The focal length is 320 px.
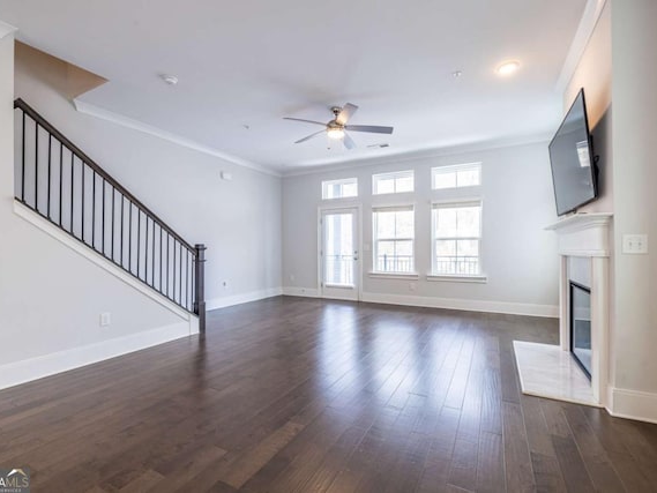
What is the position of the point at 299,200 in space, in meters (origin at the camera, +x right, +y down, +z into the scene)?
(-0.68, -1.09, 7.55)

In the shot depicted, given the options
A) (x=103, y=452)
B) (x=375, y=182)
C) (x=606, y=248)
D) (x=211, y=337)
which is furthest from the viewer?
(x=375, y=182)

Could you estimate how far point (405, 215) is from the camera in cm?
639

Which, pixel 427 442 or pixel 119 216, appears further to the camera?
pixel 119 216

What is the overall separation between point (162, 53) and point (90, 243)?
8.40ft

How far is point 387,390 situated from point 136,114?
4.60 meters

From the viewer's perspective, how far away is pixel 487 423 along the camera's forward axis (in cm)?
215

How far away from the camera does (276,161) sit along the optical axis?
21.7ft

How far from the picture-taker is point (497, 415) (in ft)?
7.43

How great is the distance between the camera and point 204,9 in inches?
94.9

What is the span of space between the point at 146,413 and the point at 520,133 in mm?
6000

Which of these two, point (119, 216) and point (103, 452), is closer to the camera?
point (103, 452)

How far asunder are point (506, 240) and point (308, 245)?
4.01m

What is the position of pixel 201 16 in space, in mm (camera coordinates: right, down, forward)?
(-992, -1792, 2485)

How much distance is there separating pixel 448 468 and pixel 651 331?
1.69 m

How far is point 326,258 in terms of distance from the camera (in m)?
7.29

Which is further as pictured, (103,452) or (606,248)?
(606,248)

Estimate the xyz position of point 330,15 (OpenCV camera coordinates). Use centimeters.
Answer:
(2, -178, 247)

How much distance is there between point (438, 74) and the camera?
332 centimetres

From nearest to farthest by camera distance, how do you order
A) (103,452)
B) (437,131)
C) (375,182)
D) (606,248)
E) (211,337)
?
(103,452) → (606,248) → (211,337) → (437,131) → (375,182)

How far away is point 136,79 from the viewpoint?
3393 millimetres

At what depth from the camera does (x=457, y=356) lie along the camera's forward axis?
11.2ft

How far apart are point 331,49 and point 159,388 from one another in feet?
10.9
